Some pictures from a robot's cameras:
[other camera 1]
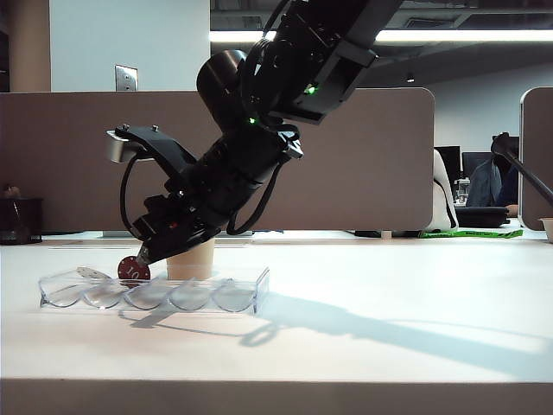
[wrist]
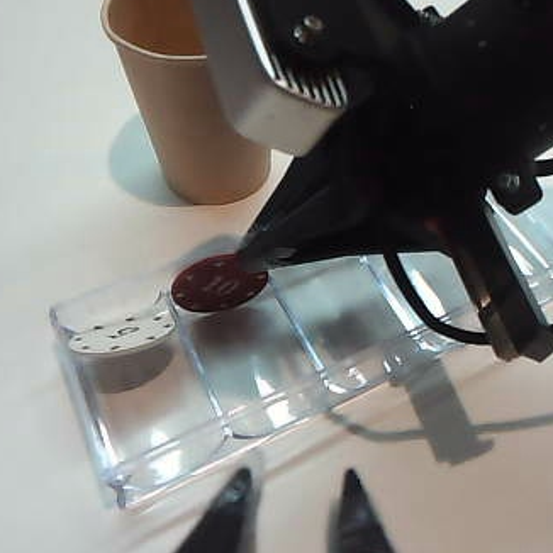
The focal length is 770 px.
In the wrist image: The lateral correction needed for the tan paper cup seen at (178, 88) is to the left.
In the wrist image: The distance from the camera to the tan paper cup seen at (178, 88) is 0.302 m.
